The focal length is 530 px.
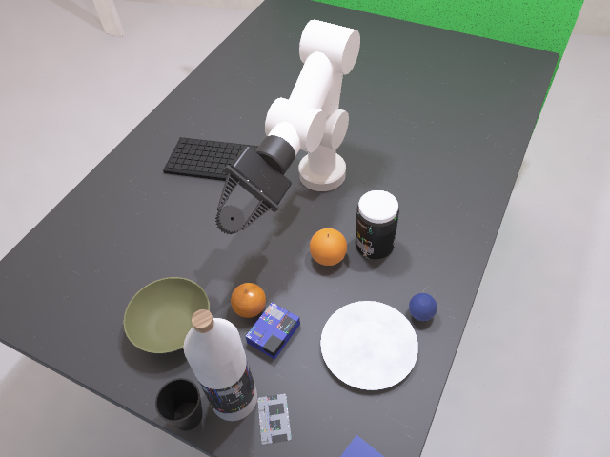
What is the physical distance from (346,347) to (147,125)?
0.881 m

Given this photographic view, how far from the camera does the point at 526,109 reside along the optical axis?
1474 mm

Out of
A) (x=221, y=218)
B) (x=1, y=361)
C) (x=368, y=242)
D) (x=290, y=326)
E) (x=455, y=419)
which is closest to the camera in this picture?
(x=221, y=218)

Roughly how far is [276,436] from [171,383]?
21.4 centimetres

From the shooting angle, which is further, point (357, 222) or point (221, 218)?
point (357, 222)

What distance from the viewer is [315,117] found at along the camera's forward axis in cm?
106.1

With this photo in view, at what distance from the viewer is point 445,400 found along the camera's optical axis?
1.679 m

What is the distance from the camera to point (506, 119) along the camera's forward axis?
4.768 feet

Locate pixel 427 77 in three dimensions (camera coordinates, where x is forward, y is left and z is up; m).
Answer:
(1.585, -0.369, 0.455)

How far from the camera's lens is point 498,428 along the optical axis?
161.8 cm

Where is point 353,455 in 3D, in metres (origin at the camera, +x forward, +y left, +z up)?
(0.924, -0.084, -0.399)

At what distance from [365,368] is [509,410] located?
34.30 inches

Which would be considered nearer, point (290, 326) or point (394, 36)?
point (290, 326)

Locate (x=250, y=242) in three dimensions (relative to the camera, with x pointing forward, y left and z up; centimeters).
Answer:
(122.9, 12.8, -3.2)

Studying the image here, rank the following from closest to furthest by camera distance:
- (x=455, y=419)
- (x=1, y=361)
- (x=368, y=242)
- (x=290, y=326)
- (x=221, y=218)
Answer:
1. (x=221, y=218)
2. (x=290, y=326)
3. (x=368, y=242)
4. (x=455, y=419)
5. (x=1, y=361)

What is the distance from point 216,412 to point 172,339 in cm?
19.3

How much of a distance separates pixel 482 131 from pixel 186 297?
89.4cm

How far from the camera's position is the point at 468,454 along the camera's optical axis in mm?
1576

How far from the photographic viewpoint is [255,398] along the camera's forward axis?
98.5 cm

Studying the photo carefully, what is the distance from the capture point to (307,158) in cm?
134.4

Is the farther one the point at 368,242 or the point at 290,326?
the point at 368,242

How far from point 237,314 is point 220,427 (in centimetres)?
23.5

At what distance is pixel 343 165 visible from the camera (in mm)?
1323
